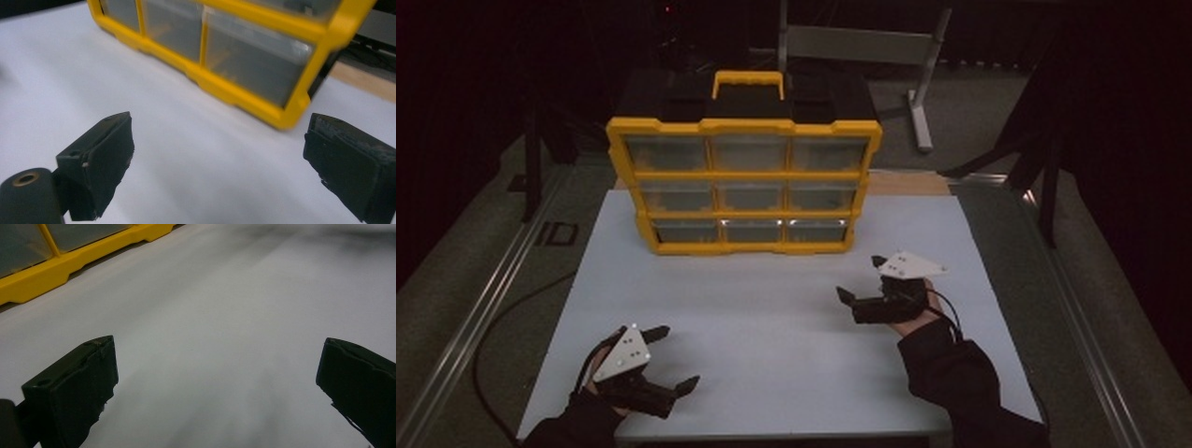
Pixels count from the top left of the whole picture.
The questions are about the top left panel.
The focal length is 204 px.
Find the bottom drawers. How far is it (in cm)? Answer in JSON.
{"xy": [254, 58], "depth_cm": 21.1}
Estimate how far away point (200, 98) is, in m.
0.269
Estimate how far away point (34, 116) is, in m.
0.237
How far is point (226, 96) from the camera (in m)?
0.255
